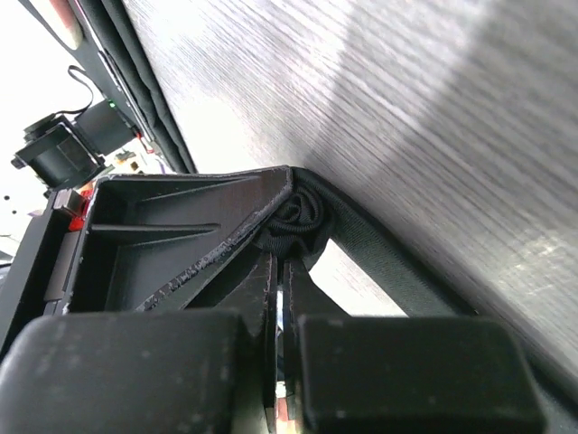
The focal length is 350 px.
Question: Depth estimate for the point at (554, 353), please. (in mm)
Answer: Roughly 96 millimeters from the viewpoint.

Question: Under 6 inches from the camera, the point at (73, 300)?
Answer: yes

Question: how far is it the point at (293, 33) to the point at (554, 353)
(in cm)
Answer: roughly 11.3 centimeters

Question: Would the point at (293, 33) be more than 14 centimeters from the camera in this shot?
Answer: no

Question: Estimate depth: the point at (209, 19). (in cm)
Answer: It's 13.2 centimeters away.

